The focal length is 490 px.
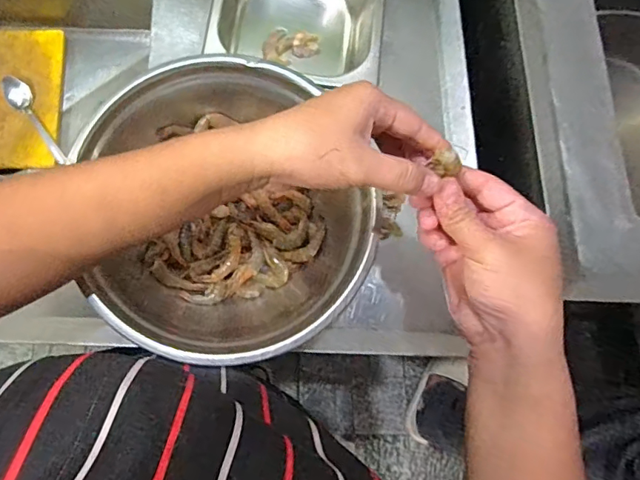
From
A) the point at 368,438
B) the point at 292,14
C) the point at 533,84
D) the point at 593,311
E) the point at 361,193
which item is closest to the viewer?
the point at 361,193

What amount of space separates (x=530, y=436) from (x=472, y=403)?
0.034 m

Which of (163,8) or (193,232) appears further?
(163,8)

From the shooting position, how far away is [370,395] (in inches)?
53.73

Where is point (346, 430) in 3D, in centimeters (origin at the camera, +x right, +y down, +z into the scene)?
(4.8, 48.2, 134.4)

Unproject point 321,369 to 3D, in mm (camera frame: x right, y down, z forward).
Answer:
(-12, 334, 1351)

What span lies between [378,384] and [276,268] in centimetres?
100.6

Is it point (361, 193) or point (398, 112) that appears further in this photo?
point (361, 193)

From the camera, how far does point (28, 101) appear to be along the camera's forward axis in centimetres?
72.5

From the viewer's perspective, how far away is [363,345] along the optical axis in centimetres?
47.4

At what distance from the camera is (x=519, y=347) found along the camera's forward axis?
30.6cm

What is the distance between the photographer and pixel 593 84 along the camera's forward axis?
49.9 cm

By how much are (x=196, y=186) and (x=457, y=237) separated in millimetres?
160

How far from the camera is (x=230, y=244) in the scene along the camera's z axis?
17.13 inches

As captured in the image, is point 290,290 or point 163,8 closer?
point 290,290

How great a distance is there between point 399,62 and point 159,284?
0.396m

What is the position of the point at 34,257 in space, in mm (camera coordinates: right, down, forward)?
(-158, 10, 248)

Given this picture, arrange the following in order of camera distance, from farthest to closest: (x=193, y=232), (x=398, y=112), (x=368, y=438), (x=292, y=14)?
1. (x=368, y=438)
2. (x=292, y=14)
3. (x=193, y=232)
4. (x=398, y=112)

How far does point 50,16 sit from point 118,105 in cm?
63.5

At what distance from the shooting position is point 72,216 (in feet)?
0.822

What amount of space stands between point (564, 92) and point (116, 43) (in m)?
0.710

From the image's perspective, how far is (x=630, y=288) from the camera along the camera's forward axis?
0.467m

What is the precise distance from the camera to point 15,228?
0.239 meters
